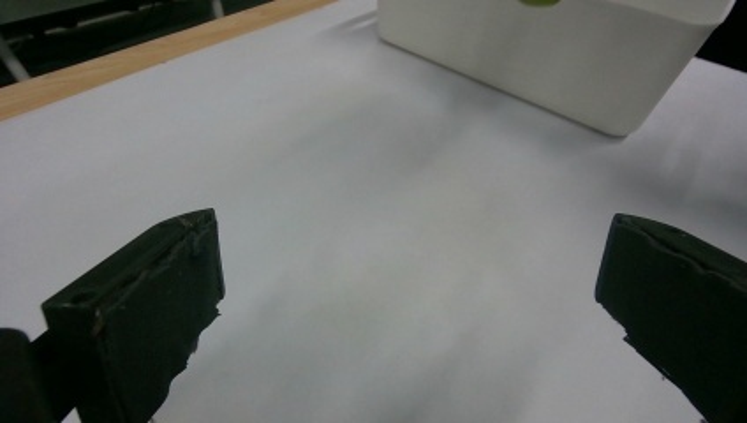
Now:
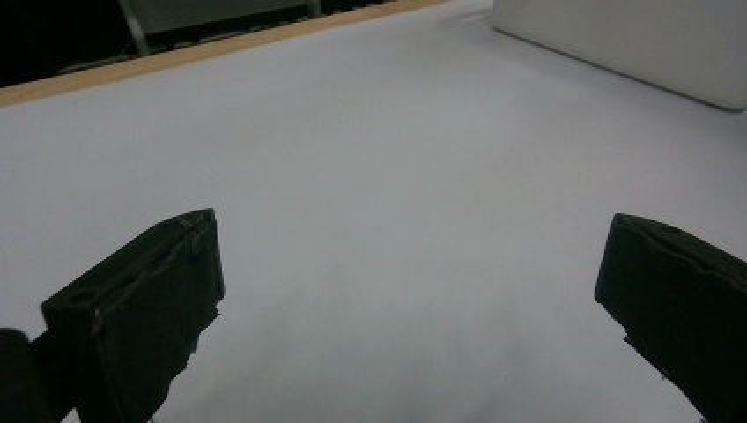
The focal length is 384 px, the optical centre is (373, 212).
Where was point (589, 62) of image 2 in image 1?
[480, 81]
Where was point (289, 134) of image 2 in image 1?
[126, 231]
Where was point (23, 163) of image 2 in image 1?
out of view
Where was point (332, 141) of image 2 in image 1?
hidden
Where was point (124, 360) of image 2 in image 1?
on the gripper
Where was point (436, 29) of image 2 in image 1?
[317, 44]
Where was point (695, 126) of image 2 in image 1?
[582, 159]
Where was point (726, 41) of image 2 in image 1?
[604, 70]
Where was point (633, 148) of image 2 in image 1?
[522, 200]
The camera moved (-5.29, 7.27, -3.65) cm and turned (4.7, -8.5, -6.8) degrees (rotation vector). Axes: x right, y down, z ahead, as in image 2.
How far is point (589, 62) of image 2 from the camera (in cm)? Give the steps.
Same point in image 1: (480, 81)
Lens distortion: small
Without the rotation = (480, 81) rotated by (-4.7, 8.5, 6.8) degrees = (555, 126)
Shift in y = 126 - 62 = 64 px
Pixels from centre = 126 - 212 = -86 px
Depth = (focal length * move down - pixels from centre * move ahead) / shift = (384 * 7.27 - (-86) * (-3.65)) / 64 = (2791.68 - 313.9) / 64 = 2477.78 / 64 = 38.7 cm
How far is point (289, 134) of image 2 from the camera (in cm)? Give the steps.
Same point in image 1: (126, 231)
Lens distortion: small
Without the rotation = (126, 231) rotated by (-4.7, 8.5, 6.8) degrees = (197, 236)
Shift in y = 236 - 134 = 102 px
Pixels from centre = 236 - 212 = 24 px
Depth = (focal length * move down - pixels from centre * move ahead) / shift = (384 * 7.27 - 24 * (-3.65)) / 102 = (2791.68 - (-87.6)) / 102 = 2879.28 / 102 = 28.2 cm
